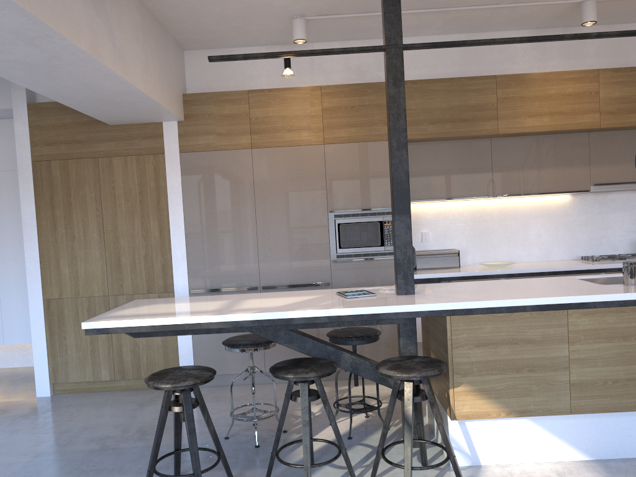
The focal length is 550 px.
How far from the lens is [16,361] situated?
5.80 metres

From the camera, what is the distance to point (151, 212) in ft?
15.1

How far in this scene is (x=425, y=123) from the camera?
453cm

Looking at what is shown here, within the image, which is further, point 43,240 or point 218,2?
point 43,240

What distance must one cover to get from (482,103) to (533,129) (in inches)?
18.4

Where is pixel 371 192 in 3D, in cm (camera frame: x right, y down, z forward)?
(45, -45, 457)

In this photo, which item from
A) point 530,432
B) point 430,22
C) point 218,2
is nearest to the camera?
point 530,432

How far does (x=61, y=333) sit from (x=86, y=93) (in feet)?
7.16

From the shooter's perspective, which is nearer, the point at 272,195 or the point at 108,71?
the point at 108,71

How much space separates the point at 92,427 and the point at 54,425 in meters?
0.32

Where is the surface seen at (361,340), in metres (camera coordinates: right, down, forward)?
(0.27, 0.58, 3.42)

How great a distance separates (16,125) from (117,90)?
5.47 ft

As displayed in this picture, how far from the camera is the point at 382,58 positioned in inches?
184

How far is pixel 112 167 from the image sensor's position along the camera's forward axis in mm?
4586

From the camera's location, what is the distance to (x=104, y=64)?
115 inches

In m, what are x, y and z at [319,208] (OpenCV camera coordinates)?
(0.01, -0.32, 4.58)

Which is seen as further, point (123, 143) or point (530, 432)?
point (123, 143)

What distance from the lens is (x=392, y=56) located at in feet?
10.3

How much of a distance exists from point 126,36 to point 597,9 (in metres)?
3.48

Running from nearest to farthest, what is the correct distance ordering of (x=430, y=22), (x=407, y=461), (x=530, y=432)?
(x=407, y=461) < (x=530, y=432) < (x=430, y=22)

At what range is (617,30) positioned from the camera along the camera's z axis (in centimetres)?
462

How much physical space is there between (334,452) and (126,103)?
2691 mm

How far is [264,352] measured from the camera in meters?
4.64
